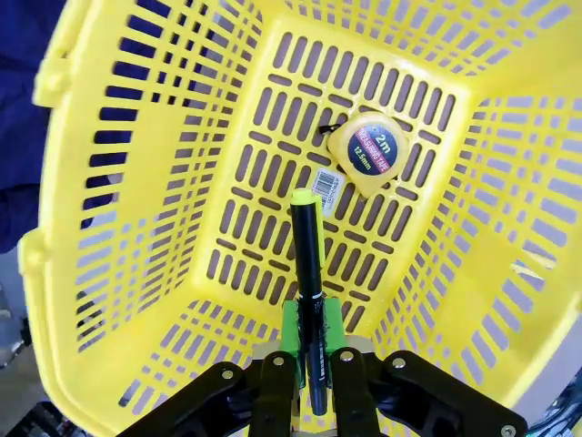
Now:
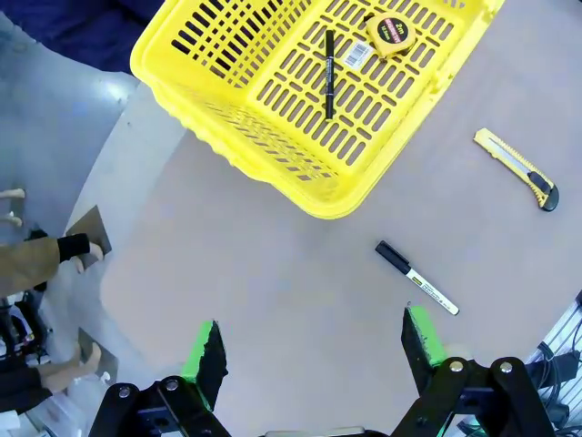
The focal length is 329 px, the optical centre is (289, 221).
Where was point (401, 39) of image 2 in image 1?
[389, 164]
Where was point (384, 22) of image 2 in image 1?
[356, 138]
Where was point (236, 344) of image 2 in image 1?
out of view
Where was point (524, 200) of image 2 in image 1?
hidden
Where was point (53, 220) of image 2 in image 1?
hidden
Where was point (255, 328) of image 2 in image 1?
out of view
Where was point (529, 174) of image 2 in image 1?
hidden
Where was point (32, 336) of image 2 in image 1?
hidden
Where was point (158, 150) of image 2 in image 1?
hidden
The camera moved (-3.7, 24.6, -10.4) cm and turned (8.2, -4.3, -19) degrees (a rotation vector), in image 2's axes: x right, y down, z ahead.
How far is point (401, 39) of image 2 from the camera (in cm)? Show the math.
Same point in image 1: (389, 164)
Lens distortion: too large to triangulate
Estimated depth ≈ 34.9 cm
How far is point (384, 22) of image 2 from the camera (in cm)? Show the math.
Same point in image 1: (356, 138)
Lens distortion: too large to triangulate
Estimated depth ≈ 35.2 cm
